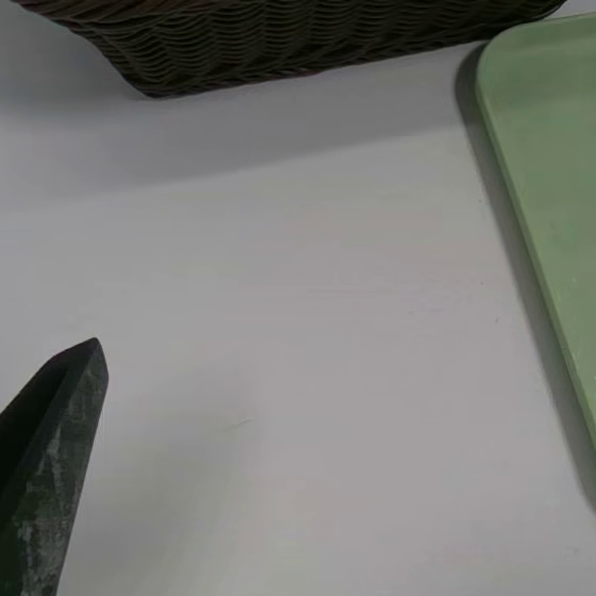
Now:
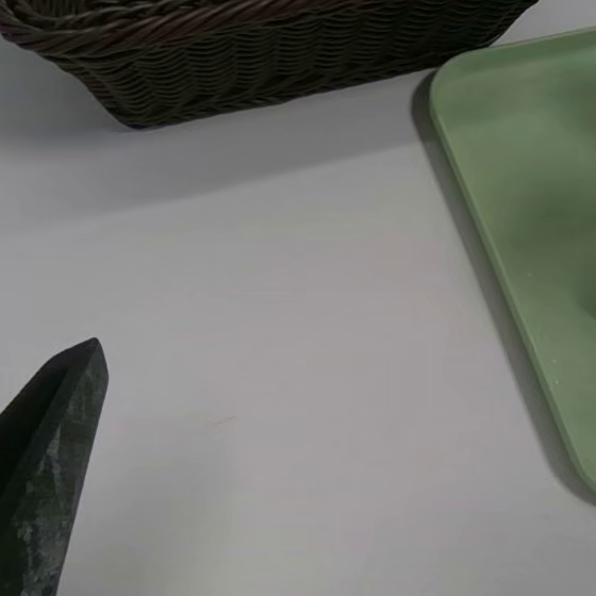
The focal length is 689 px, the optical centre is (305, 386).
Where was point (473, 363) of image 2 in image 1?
[505, 375]
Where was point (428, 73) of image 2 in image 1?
[476, 47]
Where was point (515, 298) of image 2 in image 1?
[557, 306]
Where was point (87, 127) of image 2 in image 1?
[101, 94]
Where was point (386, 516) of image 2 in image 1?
[402, 538]
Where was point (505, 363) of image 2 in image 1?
[540, 377]
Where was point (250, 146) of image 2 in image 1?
[277, 121]
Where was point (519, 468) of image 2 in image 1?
[549, 494]
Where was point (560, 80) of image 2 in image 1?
out of view
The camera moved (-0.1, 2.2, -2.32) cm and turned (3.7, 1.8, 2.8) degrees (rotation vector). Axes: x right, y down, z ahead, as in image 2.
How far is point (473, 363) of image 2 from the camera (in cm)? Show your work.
Same point in image 1: (505, 375)
Lens distortion: small
Without the rotation = (505, 375) rotated by (-3.7, -1.8, -2.8) degrees = (482, 410)
Parallax in y = 410 - 363 = 47 px
Pixels from centre = 410 - 386 = 24 px
Depth = (focal length * move down - pixels from centre * move ahead) / parallax = (689 * 2.2 - 24 * (-2.32)) / 47 = (1515.8 - (-55.68)) / 47 = 1571.48 / 47 = 33.4 cm
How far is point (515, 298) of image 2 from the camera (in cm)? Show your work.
Same point in image 1: (557, 306)
Lens distortion: small
Without the rotation = (557, 306) rotated by (-3.7, -1.8, -2.8) degrees = (528, 340)
Parallax in y = 340 - 298 = 42 px
Pixels from centre = 340 - 386 = -46 px
Depth = (focal length * move down - pixels from centre * move ahead) / parallax = (689 * 2.2 - (-46) * (-2.32)) / 42 = (1515.8 - 106.72) / 42 = 1409.08 / 42 = 33.5 cm
